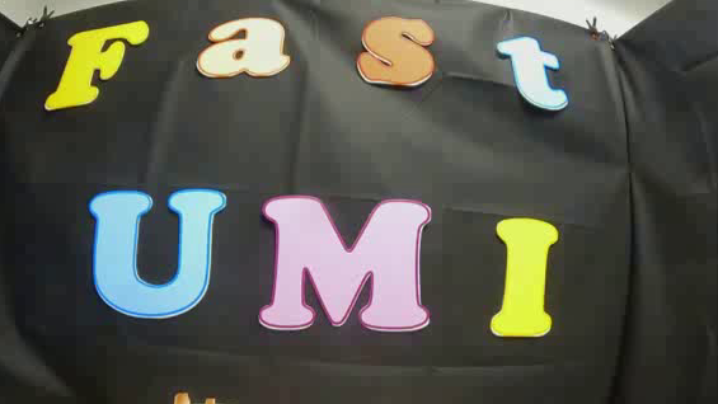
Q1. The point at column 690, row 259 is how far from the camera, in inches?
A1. Roughly 29.8 in

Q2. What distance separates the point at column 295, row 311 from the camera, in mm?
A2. Roughly 793 mm

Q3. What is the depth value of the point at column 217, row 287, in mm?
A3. Roughly 789 mm

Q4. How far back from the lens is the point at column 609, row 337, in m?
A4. Roughly 0.860 m

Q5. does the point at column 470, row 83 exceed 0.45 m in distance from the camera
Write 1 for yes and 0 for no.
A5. 1

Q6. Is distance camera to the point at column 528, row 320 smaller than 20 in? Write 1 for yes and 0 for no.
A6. 0

